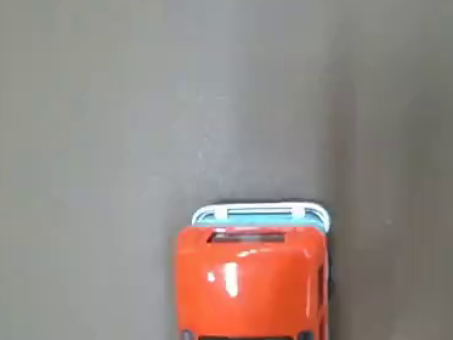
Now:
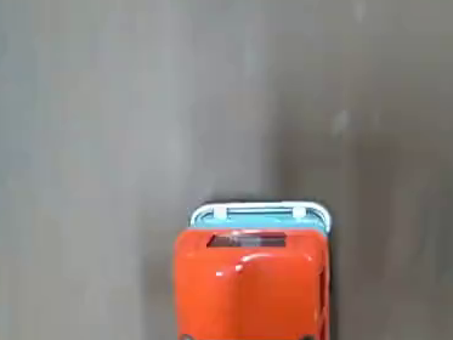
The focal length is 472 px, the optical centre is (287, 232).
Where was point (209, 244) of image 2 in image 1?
moved
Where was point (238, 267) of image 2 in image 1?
moved
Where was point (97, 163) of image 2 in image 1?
out of view
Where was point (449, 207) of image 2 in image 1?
out of view
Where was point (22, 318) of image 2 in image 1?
out of view
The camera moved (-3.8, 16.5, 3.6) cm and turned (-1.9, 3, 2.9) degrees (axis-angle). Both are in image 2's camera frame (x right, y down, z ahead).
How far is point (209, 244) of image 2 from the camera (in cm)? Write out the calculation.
In image 1: it moved, so can't triangulate
Depth by eye ≈ 13.0 cm
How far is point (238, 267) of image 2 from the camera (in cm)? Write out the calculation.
In image 1: it moved, so can't triangulate
Depth by eye ≈ 12.5 cm
